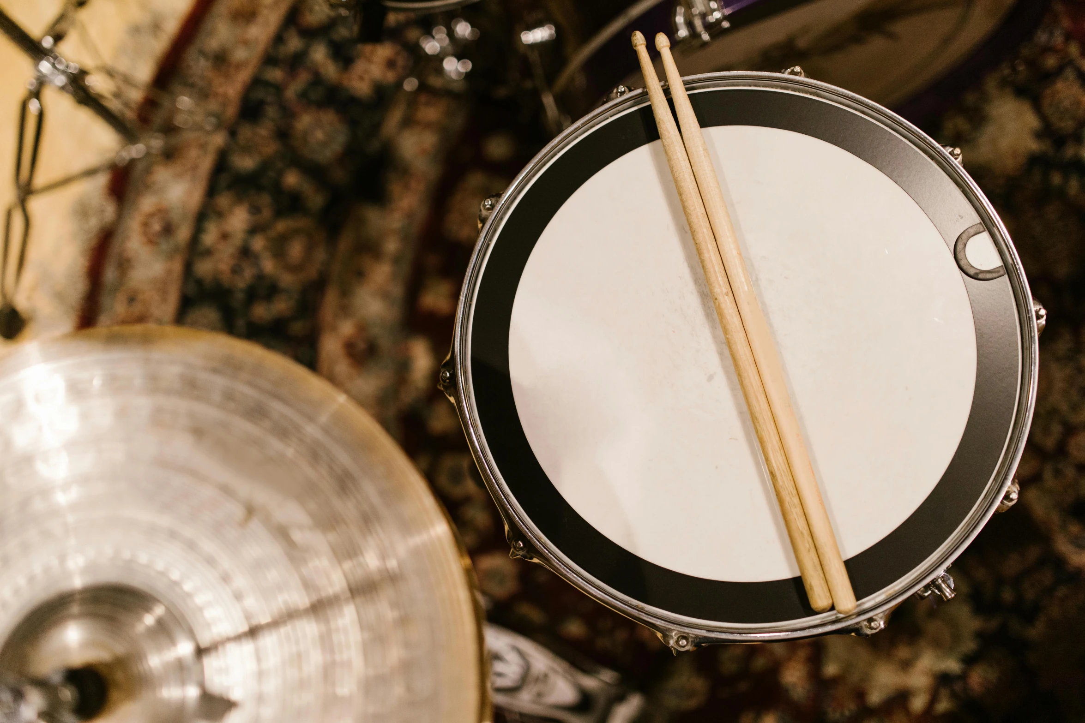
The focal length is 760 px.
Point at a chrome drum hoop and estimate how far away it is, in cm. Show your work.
Location: (737, 631)
Endpoints: (481, 466), (1027, 293)
Size in the image = sqrt((1027 - 481)^2 + (466 - 293)^2) = 573 px
Real size: about 36.1 cm
Distance from the camera = focal length * real size / size in the image = 760 * 36.1 / 573 = 47.9 cm
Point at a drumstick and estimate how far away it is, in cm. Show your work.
Location: (737, 340)
Endpoints: (637, 32), (823, 609)
Size in the image = sqrt((823 - 637)^2 + (609 - 32)^2) = 606 px
Real size: about 36.8 cm
Distance from the camera = focal length * real size / size in the image = 760 * 36.8 / 606 = 46.2 cm
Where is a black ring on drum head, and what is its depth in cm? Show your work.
Location: (667, 580)
Endpoints: (472, 350), (1019, 376)
Size in the image = sqrt((1019 - 472)^2 + (376 - 350)^2) = 548 px
Real size: about 35.0 cm
Distance from the camera = focal length * real size / size in the image = 760 * 35.0 / 548 = 48.5 cm
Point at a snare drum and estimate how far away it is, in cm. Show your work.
Location: (663, 380)
Endpoints: (459, 411), (1032, 307)
Size in the image = sqrt((1032 - 459)^2 + (411 - 307)^2) = 582 px
Real size: about 37.4 cm
Distance from the camera = focal length * real size / size in the image = 760 * 37.4 / 582 = 48.8 cm
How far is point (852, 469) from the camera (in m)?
0.483
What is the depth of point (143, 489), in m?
0.441
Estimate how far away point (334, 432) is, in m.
0.437
